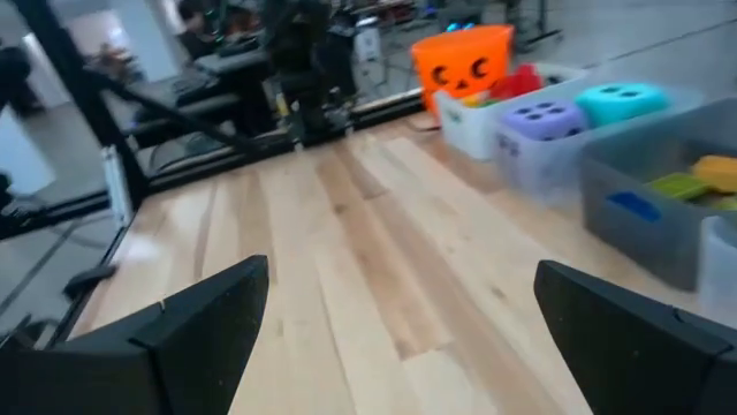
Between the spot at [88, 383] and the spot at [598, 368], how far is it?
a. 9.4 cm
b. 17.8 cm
a
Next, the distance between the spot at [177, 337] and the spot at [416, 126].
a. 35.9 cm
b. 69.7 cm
b
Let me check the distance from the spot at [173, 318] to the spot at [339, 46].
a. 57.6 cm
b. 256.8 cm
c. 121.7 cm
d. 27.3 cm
a
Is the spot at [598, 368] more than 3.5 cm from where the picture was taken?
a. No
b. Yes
b
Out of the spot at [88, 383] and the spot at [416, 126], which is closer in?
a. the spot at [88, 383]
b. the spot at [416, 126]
a
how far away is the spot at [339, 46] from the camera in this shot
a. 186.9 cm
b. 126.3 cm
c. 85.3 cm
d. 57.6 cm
d
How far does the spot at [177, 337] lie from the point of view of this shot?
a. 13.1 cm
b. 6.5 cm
b
